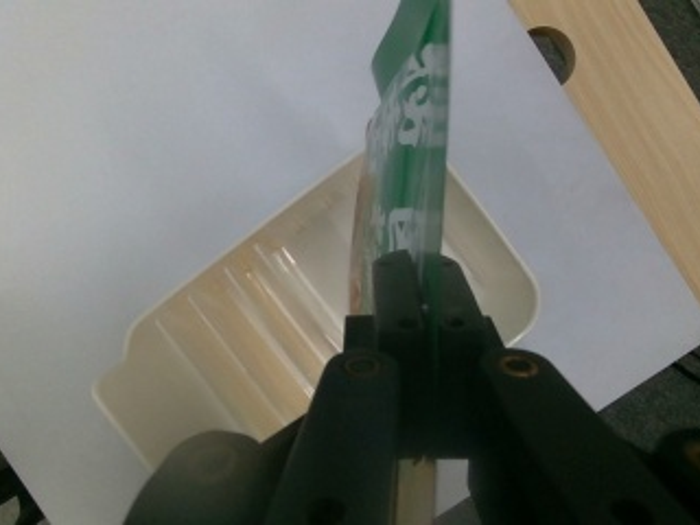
Measured from the camera, the tray at pixel (x=180, y=372) is 31.7 centimetres away.
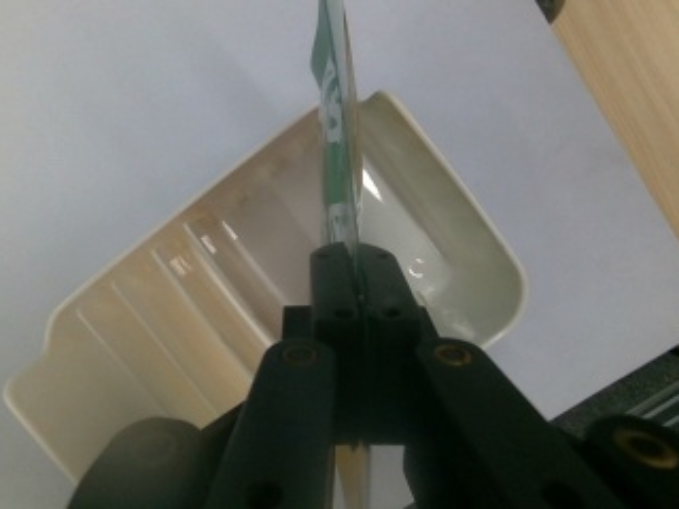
Measured from the camera, the point at (x=495, y=270) is 24.1 centimetres away.
